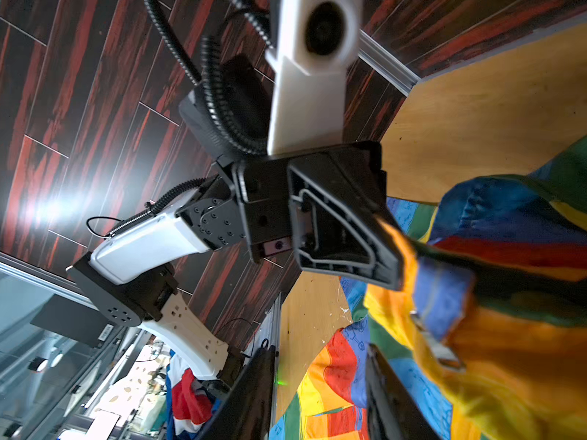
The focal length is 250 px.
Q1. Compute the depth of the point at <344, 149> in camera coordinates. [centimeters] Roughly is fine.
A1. 14 centimeters

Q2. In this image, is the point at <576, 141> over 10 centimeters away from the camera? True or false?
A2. True

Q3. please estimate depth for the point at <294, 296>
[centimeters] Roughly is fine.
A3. 71 centimeters

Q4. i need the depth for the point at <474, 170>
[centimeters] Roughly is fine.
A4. 29 centimeters

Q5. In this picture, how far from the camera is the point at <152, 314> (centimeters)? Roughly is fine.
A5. 40 centimeters

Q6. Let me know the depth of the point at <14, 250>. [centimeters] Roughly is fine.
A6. 85 centimeters

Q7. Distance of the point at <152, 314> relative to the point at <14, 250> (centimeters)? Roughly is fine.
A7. 82 centimeters

